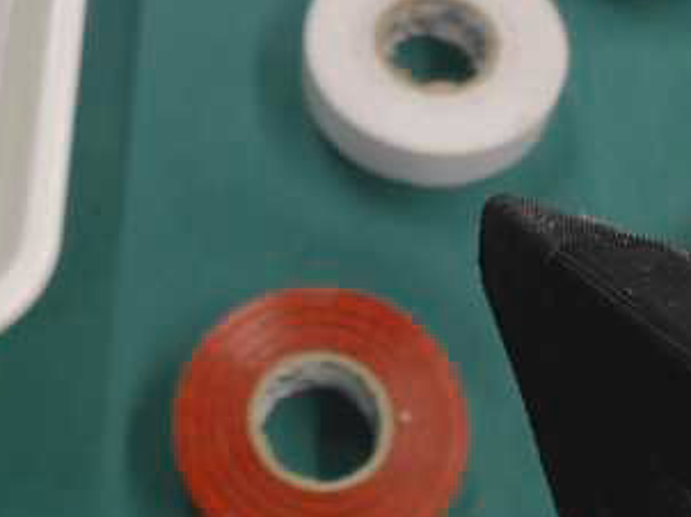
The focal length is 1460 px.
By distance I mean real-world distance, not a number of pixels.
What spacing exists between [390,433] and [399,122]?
91mm

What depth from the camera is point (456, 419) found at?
37.4 centimetres

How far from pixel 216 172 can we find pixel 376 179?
46 millimetres

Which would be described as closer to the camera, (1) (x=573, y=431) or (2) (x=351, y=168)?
(1) (x=573, y=431)

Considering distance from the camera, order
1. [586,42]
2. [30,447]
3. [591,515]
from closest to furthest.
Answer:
1. [591,515]
2. [30,447]
3. [586,42]

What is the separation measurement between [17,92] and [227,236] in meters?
0.074

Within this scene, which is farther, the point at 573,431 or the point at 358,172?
the point at 358,172

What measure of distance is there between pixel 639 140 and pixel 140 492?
0.180m

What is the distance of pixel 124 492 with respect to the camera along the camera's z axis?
375 millimetres

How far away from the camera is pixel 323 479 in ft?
1.249

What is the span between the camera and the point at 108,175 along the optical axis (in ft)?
1.361

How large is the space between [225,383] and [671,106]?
0.167 m

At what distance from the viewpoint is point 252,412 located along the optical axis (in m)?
0.369

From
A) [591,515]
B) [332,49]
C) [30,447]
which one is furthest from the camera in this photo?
[332,49]

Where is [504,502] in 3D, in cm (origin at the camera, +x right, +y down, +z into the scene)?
(4.1, 6.3, 38.5)

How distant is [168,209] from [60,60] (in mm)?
56

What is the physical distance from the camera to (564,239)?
0.471 feet

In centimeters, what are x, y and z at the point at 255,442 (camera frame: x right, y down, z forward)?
(-2.3, 4.6, 36.5)

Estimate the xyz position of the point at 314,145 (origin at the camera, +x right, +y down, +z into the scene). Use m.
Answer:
(-0.009, -0.033, 0.426)

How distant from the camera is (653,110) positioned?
44.3cm

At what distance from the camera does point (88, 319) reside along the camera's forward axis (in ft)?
1.295

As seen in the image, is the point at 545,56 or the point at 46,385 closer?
the point at 46,385

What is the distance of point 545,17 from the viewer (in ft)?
1.410
